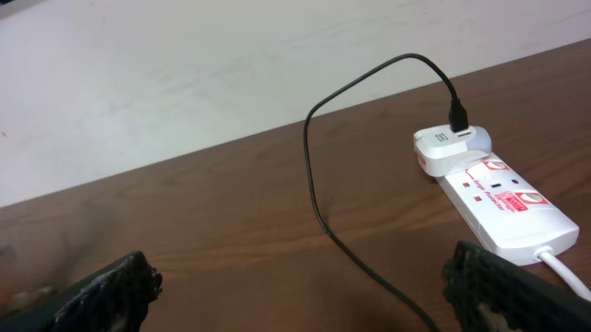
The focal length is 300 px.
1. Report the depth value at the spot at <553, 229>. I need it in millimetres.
Roughly 228 millimetres.
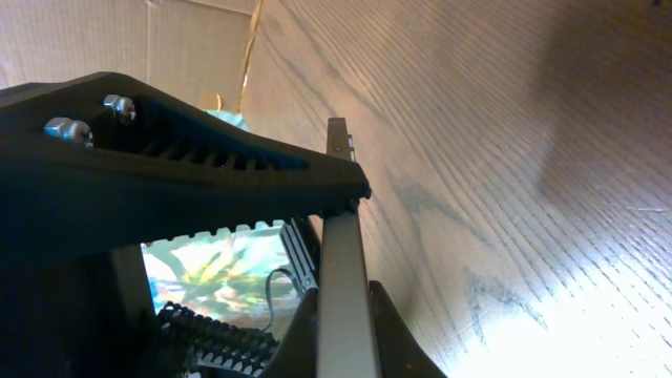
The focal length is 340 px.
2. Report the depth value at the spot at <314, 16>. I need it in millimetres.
Roughly 449 millimetres.
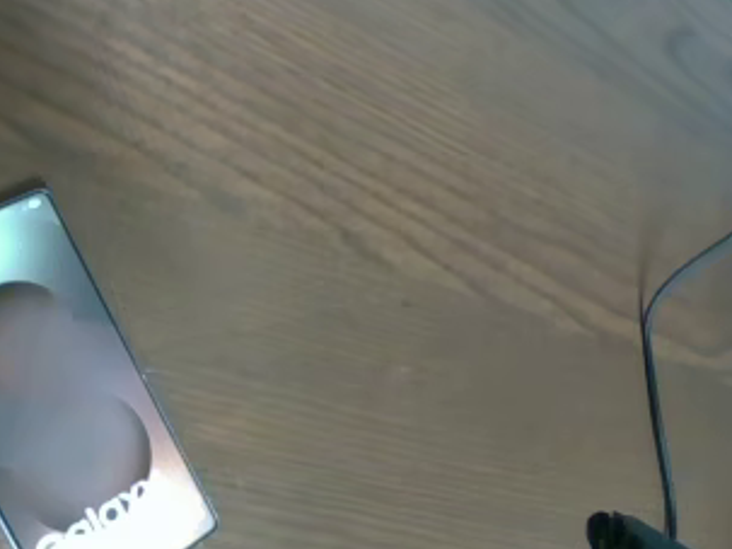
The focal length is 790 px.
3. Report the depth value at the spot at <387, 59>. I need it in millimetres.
Roughly 461 millimetres.
